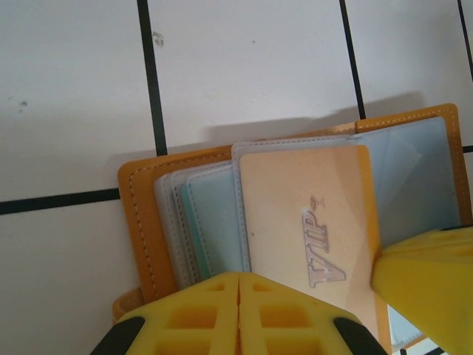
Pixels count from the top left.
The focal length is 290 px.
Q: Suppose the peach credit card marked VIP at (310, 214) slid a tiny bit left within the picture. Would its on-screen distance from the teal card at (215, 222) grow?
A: no
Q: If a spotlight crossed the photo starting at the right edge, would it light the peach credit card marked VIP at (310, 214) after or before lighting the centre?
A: before
